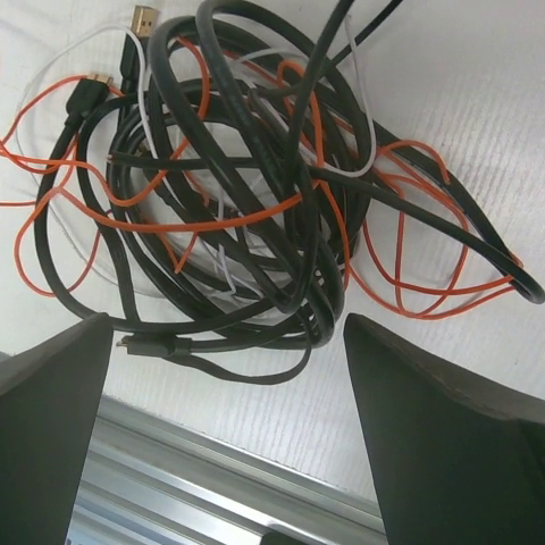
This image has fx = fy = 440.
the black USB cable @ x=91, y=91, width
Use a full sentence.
The real width of the black USB cable @ x=91, y=91 is roughly 0.015 m.

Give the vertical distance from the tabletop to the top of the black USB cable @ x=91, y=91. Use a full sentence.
Measured up from the tabletop, the highest point of the black USB cable @ x=91, y=91 is at 0.018 m.

